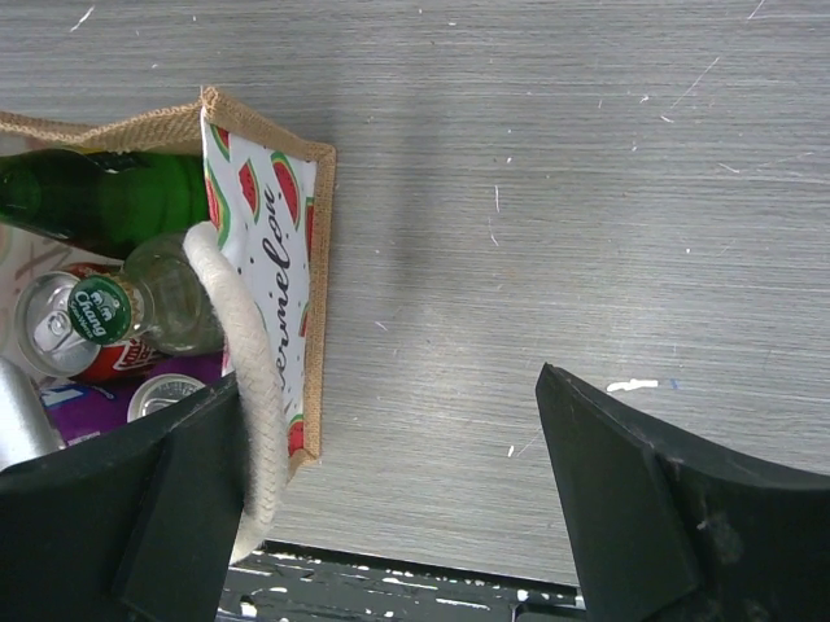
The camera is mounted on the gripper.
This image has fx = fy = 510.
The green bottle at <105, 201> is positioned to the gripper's left.
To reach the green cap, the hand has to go left.
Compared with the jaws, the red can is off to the left.
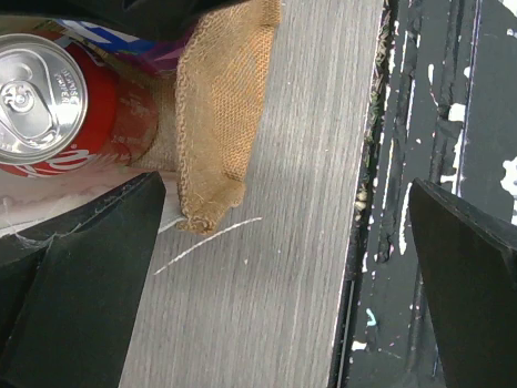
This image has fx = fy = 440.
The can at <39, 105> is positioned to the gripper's left.
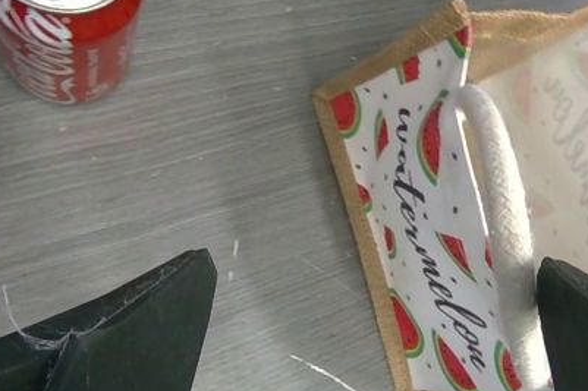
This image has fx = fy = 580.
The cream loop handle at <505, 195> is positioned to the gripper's right.
